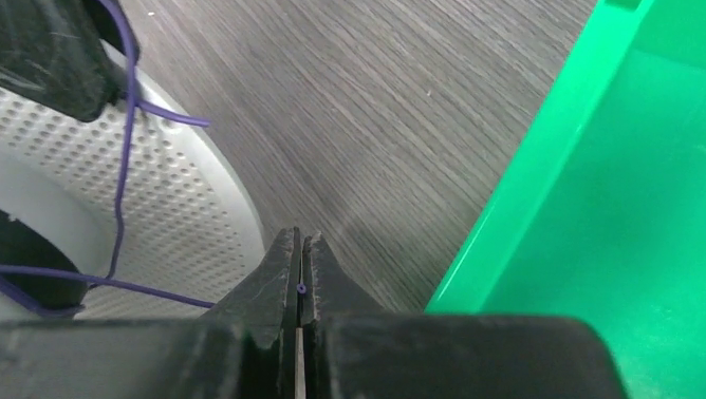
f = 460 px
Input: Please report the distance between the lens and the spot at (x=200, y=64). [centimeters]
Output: Somewhere near 23 centimeters.
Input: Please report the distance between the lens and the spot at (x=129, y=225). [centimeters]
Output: Somewhere near 13 centimeters.
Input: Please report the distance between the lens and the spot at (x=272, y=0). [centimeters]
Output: Somewhere near 23 centimeters.
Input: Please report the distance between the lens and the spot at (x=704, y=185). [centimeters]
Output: Somewhere near 16 centimeters.
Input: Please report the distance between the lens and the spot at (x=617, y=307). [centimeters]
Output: Somewhere near 16 centimeters.
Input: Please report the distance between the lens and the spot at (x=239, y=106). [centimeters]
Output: Somewhere near 22 centimeters.
